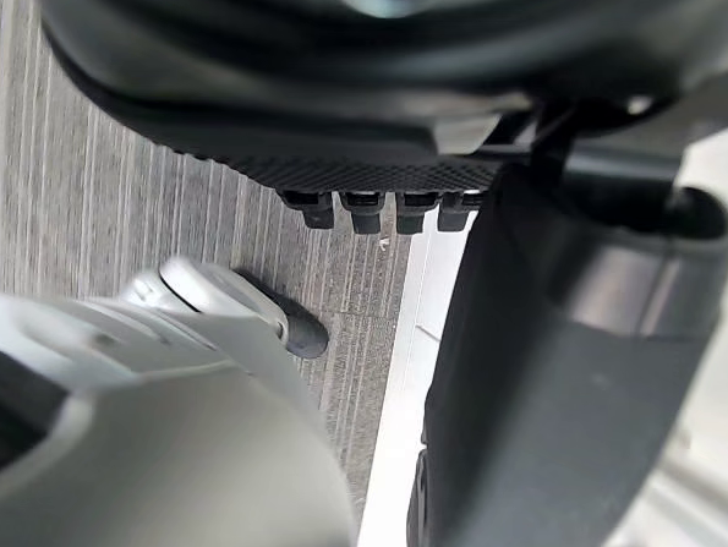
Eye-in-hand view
The estimated depth of point (10, 504) from the camera is 7 cm.
The camera sees point (713, 376) at a depth of 14 cm.
By my estimate, point (96, 383) is 12 cm from the camera.
The direct distance between point (339, 275) and point (10, 504) works out to 54 cm.
Straight-line distance, point (330, 122) to point (332, 240): 55 cm.
